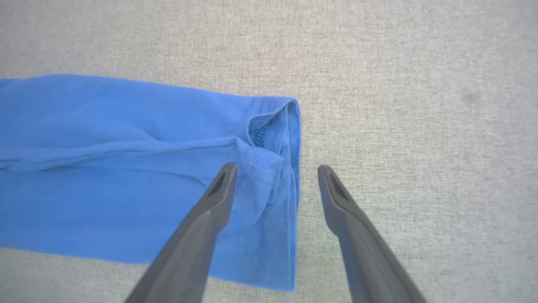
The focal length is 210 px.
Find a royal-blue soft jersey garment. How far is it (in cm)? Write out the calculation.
Pixel: (118, 145)
Edges: (138, 263), (157, 84)
Apparent size = √((157 − 138)² + (263 − 84)²) = 180 px
Real size ≈ 12.8 cm
Depth = focal length × real size ÷ apparent size = 210 × 12.8 ÷ 180 = 14.9 cm
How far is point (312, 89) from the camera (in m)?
0.15
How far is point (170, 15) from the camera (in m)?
0.17
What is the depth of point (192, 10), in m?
0.17
